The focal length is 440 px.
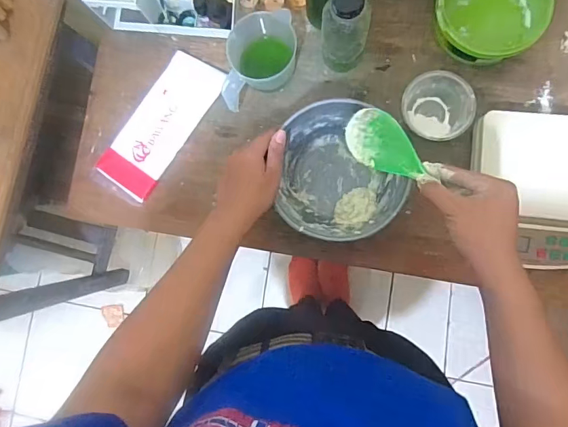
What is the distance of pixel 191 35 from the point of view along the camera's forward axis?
2.412 feet

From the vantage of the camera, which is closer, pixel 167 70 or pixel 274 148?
pixel 274 148

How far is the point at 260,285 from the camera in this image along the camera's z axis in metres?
1.421

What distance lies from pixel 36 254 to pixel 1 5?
0.971 metres

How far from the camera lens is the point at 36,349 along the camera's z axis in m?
1.577

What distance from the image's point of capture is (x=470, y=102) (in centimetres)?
63.4

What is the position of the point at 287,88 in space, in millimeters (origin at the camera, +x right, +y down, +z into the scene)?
(5, -208, 714)

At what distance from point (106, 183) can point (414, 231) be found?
0.515 m

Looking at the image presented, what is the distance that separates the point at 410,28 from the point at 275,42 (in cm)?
22.2

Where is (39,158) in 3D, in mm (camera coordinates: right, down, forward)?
(-625, -140, 1083)

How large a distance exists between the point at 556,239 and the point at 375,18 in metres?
0.436

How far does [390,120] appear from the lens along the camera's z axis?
1.707ft

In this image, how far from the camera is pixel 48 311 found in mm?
1574

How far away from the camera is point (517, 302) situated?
0.429 m

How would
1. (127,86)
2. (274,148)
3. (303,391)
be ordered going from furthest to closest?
(127,86), (274,148), (303,391)

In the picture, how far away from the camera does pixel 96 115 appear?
2.414 feet

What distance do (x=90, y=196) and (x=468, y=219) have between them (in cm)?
59.2

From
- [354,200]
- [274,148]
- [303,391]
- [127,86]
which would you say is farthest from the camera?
[127,86]

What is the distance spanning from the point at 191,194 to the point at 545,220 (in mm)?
554

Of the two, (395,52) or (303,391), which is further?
(395,52)

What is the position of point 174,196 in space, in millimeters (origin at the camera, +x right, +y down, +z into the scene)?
(-186, -30, 731)

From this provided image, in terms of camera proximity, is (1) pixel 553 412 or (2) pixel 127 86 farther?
(2) pixel 127 86

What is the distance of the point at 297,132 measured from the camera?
66.1 centimetres
